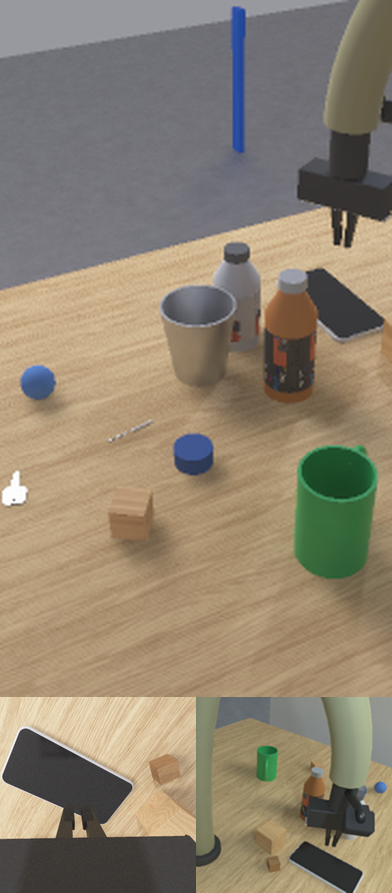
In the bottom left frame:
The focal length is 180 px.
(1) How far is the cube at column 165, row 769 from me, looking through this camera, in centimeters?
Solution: 22.4 cm
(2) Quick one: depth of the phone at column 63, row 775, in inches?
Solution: 8.7 in
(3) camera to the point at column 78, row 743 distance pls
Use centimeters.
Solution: 21.4 cm
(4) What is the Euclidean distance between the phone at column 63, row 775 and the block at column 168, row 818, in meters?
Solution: 0.136 m
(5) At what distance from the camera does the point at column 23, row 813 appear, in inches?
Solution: 9.7 in
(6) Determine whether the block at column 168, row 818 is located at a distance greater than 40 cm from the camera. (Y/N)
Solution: N
